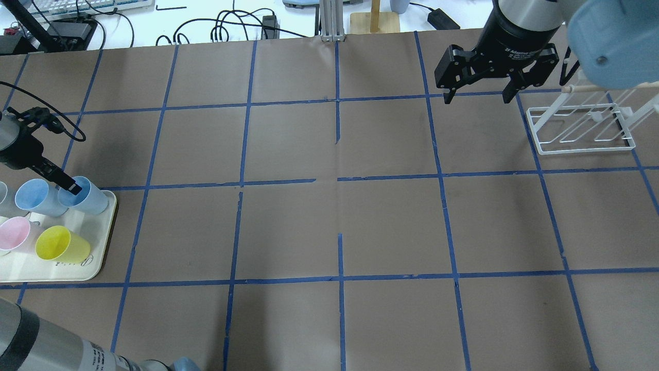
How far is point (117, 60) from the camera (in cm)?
109.5
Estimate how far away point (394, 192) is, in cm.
86.2
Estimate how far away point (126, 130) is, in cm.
98.5
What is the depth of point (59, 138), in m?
0.985
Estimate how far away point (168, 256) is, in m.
0.828
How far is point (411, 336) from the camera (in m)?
0.734
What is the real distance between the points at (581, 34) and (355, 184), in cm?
62.5
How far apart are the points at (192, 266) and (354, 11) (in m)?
0.961
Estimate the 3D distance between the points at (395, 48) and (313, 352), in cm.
83.2
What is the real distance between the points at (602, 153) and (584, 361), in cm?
48.1
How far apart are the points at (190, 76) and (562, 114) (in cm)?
101.4
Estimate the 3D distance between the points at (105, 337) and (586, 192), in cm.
111.5
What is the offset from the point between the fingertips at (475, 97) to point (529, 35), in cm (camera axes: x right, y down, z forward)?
-1.1, -2.6, -17.1
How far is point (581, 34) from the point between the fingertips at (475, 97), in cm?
29.3
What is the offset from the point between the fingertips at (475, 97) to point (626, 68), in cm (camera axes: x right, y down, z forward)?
-1.1, 5.2, -30.0
